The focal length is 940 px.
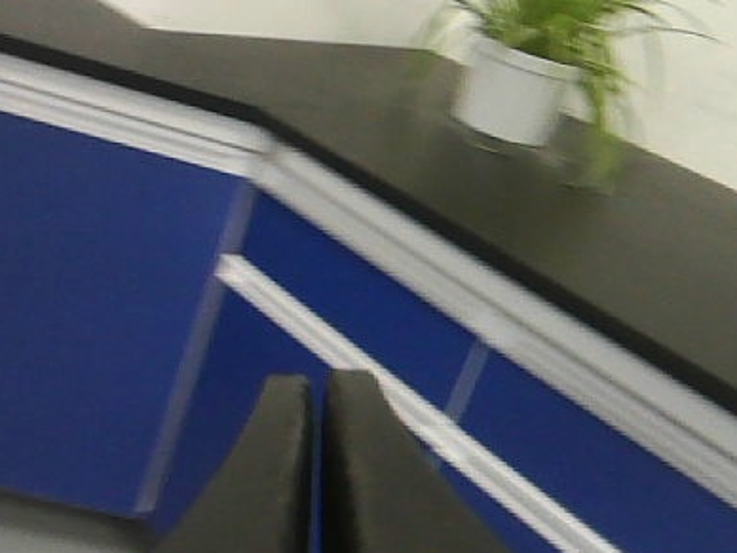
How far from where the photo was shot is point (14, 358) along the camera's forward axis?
1282 mm

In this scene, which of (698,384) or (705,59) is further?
(705,59)

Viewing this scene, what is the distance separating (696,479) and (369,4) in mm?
1077

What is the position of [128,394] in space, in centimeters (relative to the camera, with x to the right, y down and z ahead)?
(-34.1, 16.7, 133.5)

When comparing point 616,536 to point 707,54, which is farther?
point 707,54

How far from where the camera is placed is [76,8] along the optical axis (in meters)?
1.32

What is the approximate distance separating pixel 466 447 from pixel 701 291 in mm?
308

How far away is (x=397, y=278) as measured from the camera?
3.485 feet

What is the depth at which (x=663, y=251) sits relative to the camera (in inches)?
44.75

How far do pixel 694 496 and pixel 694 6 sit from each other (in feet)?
3.14

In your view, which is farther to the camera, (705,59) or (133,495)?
(705,59)

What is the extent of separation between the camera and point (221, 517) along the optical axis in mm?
83

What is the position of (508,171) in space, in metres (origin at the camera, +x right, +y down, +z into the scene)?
(0.185, -0.139, 1.238)

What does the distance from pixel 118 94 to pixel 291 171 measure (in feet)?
0.77

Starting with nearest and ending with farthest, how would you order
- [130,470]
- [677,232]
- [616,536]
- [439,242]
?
[616,536]
[439,242]
[677,232]
[130,470]

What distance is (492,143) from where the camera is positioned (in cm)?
134.4

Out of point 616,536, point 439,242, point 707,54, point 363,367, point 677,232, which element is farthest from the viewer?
point 707,54

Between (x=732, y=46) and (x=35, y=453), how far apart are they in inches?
49.08

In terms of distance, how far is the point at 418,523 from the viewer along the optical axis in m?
0.08

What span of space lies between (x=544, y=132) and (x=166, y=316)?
606 millimetres

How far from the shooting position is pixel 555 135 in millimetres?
1508

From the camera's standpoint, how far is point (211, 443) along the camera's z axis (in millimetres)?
1331

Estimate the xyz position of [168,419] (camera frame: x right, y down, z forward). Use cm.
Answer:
(-29.0, 20.6, 136.5)
